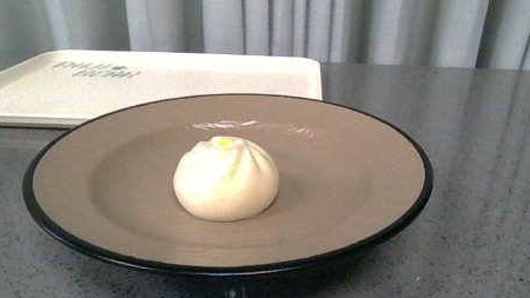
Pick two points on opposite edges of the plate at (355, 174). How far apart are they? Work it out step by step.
Real span ≈ 20.6 cm
Opposite edges: (24, 185), (431, 185)
Span in the image = 431 − 24 = 407 px
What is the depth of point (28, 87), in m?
0.541
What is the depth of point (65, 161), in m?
0.267
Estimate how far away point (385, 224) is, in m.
0.211
